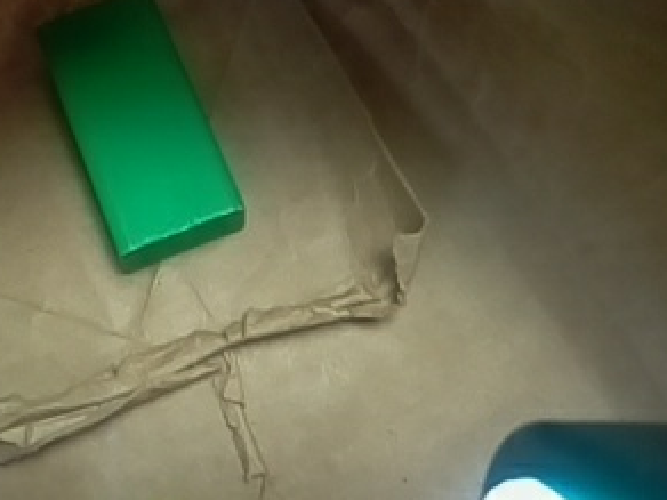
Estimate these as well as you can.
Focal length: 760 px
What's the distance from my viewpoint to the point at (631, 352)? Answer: The range from the camera to the point at (631, 352) is 176 millimetres.
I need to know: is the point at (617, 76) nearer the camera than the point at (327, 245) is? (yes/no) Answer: yes
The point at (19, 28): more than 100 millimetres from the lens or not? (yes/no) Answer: yes
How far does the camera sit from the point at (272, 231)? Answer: In camera coordinates, the point at (272, 231) has a depth of 176 millimetres.
